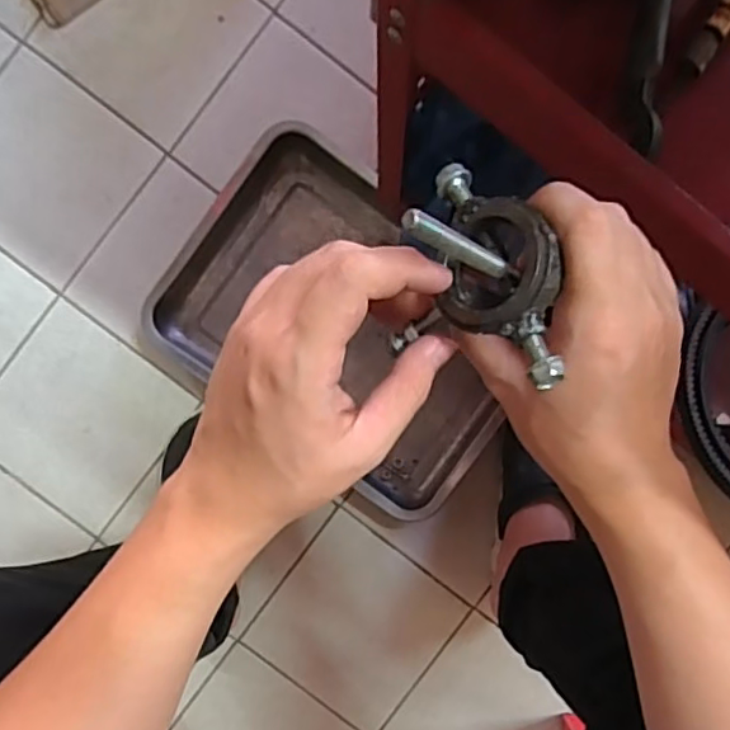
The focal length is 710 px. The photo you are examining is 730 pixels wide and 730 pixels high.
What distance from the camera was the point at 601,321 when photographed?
0.27 m

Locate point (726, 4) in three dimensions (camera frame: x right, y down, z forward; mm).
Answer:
(223, -211, 480)

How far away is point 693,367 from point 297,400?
1.755 ft

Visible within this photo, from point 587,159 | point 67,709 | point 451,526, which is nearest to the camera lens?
point 67,709

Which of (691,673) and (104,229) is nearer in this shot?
(691,673)

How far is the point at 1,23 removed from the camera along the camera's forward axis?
34.36 inches

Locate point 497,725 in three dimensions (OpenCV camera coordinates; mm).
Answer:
(156, 429, 770)

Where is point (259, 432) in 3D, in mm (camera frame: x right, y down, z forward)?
(-40, 28, 272)

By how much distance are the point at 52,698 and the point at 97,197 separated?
0.69 meters

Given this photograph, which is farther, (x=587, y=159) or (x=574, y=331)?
(x=587, y=159)

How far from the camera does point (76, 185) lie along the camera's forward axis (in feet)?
2.80

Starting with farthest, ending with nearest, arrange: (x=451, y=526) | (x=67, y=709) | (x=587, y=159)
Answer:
(x=451, y=526)
(x=587, y=159)
(x=67, y=709)

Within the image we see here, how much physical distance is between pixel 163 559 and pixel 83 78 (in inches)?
28.79

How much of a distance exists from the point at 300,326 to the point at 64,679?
0.17 m

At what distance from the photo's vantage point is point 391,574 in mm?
799

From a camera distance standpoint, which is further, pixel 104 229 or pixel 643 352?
pixel 104 229

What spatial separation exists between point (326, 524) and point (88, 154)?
1.584 ft

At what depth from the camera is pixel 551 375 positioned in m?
0.26

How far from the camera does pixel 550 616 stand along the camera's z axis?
0.57 meters

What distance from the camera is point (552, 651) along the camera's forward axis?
1.827ft

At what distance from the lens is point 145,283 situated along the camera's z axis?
33.34 inches

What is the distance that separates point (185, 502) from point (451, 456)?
21.51 inches

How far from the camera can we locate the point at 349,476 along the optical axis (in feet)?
0.94
